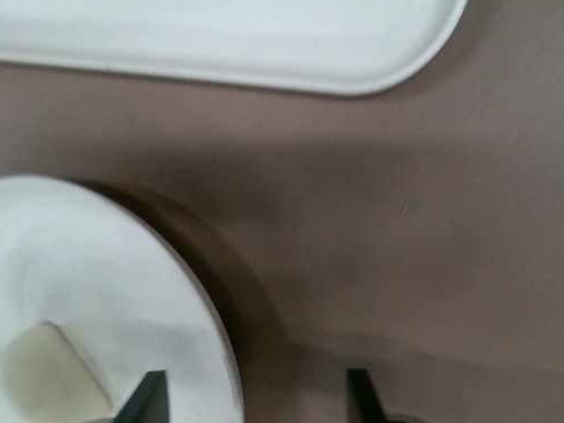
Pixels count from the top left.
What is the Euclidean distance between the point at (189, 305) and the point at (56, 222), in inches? 3.0 in
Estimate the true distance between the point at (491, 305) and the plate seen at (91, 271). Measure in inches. 6.8 in
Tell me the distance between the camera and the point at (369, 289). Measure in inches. 6.7 in
